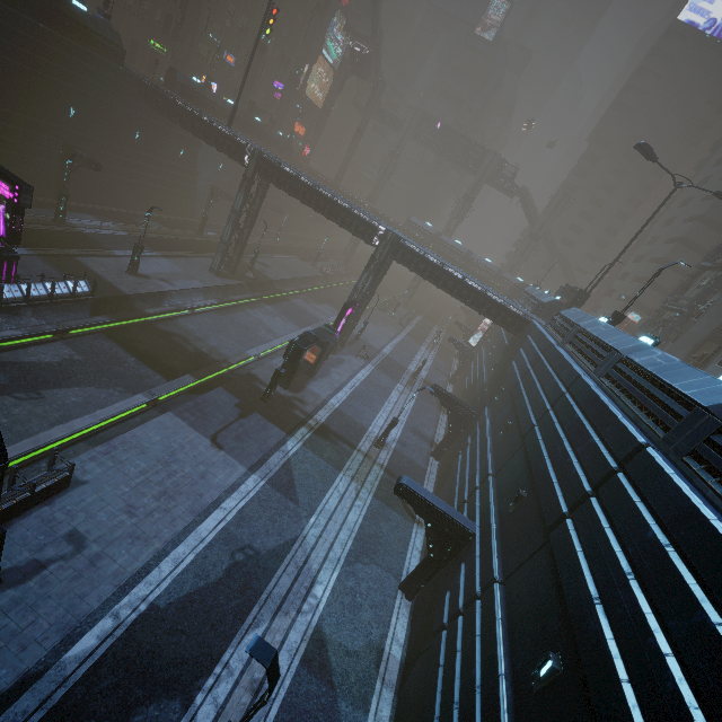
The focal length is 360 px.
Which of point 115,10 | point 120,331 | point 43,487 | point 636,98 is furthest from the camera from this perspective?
point 636,98

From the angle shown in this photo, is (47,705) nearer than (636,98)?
Yes

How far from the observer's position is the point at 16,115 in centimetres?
2605

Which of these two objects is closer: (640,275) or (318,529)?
(318,529)

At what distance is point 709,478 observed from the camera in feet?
24.4

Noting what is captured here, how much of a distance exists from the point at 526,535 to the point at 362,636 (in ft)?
24.8

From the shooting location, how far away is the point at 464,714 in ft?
29.4

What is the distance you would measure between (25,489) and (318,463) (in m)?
12.5

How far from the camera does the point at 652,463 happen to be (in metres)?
8.41

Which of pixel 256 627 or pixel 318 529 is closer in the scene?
pixel 256 627

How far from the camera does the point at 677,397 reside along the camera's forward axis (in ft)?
31.9

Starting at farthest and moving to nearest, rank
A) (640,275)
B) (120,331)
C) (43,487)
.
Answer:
1. (640,275)
2. (120,331)
3. (43,487)

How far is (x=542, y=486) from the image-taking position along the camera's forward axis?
1207cm

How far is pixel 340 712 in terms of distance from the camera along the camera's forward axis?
37.8 ft

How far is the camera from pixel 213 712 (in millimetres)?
10094

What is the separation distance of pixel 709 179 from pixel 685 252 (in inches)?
491

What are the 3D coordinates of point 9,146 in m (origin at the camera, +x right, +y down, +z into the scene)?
(-25.99, -15.90, 26.70)

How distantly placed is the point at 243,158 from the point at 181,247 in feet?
38.2

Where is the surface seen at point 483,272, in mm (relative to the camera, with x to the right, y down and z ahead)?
(20153, -14581, 59438)

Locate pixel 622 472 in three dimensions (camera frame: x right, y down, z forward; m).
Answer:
(6.83, 2.91, 9.45)

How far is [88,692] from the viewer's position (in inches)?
364

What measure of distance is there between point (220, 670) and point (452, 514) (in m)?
9.26

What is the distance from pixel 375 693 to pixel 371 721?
0.78 meters
